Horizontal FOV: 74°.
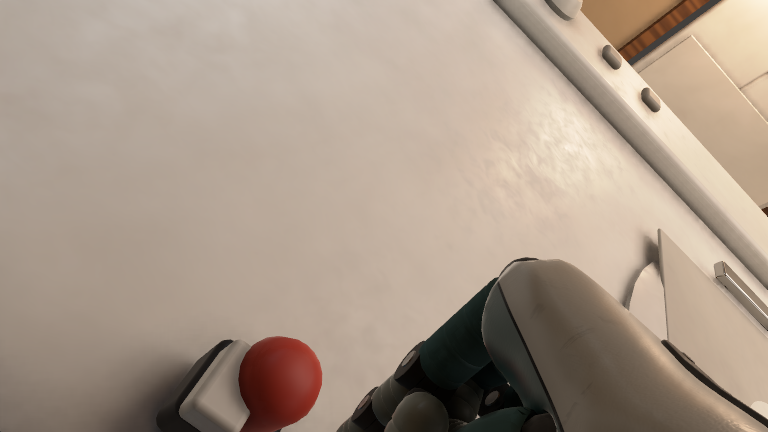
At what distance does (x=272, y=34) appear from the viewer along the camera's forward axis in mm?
538

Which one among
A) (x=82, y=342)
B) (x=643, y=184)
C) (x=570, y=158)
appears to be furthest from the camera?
(x=643, y=184)

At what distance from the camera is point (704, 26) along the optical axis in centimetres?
237.6

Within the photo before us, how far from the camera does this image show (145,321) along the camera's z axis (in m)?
0.326

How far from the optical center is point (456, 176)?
0.618 m

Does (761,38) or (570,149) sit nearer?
(570,149)

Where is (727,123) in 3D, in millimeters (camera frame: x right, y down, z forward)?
(1752, -472, 2583)

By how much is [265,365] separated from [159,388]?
0.116 m

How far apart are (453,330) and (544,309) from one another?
42 millimetres

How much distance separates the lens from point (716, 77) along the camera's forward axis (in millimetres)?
2474

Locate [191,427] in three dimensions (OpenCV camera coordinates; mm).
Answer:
(-102, 113, 269)

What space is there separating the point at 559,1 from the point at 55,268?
38.93 inches

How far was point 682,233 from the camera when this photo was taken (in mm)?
997

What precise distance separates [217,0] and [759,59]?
273.6cm

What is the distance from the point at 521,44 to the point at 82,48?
0.779m

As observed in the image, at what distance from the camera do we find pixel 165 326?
1.089 ft

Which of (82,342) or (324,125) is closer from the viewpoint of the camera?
(82,342)

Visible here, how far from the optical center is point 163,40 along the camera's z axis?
1.460 ft

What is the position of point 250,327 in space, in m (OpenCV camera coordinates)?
(-0.097, 0.081, 0.367)

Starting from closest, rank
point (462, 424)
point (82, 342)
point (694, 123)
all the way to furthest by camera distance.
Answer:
point (462, 424) < point (82, 342) < point (694, 123)

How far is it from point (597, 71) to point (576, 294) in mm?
1010

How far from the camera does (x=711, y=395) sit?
0.269 ft

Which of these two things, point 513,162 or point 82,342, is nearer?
point 82,342
